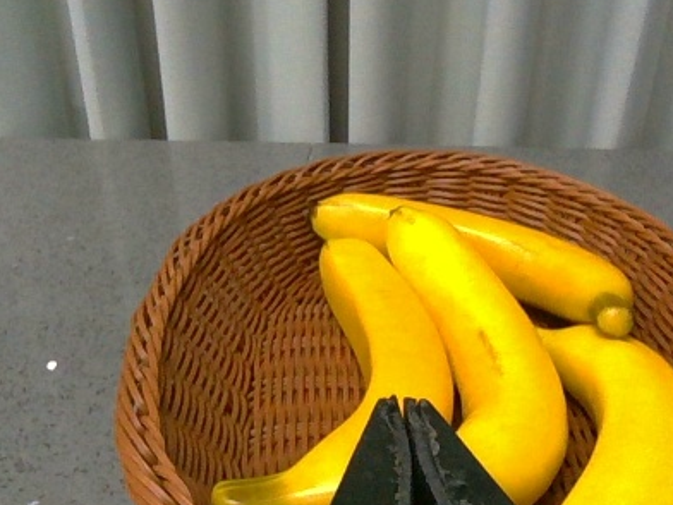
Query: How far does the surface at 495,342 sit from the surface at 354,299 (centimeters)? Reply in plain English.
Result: 7.1 cm or so.
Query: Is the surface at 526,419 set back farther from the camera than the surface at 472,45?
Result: no
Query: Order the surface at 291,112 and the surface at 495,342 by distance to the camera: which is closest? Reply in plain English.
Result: I'd say the surface at 495,342.
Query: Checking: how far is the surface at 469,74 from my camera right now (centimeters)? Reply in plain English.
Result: That's 62.8 cm.
